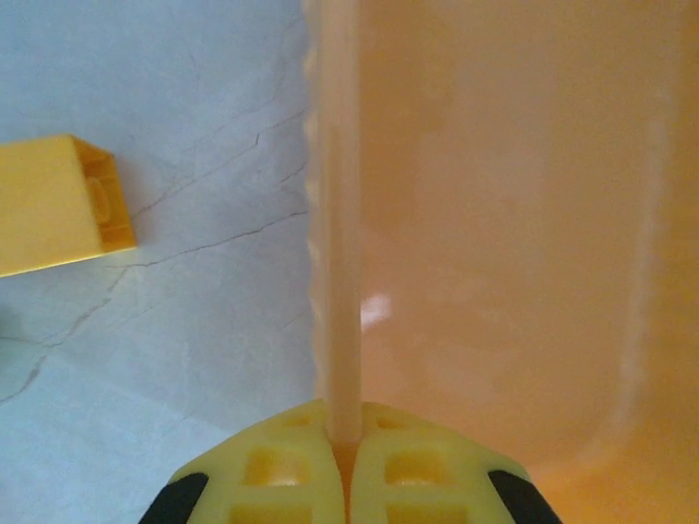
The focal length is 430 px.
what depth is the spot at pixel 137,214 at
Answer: 14cm
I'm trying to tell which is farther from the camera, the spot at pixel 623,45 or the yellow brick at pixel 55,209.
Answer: the spot at pixel 623,45
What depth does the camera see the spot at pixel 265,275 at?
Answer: 15cm
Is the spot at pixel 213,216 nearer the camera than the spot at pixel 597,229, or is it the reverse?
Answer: the spot at pixel 213,216
